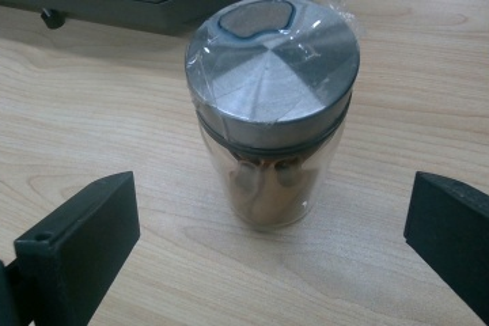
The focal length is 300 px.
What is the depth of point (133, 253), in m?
0.16
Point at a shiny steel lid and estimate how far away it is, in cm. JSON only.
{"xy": [272, 55], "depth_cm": 8.5}
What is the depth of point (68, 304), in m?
0.06
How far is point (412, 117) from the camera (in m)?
0.19
